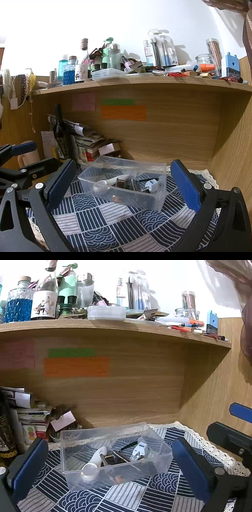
Please tell me the depth of the crowded shelf @ (86, 327) as seen from the camera. Use centimeters. Digits only.
=> 23.6
Give me the range from the camera to the white plug @ (139, 450). Use centimeters. Digits only.
=> 38.9
How far away from the viewer does the spot at pixel (8, 378) sit (centimeters)? Digits only.
=> 37.6
distance from camera to the spot at pixel (235, 354) (centimeters)? Digits only.
=> 35.3
Say how far the spot at pixel (235, 354) is from the crowded shelf @ (86, 327). Use centimeters. Digits only.
=> 40.8
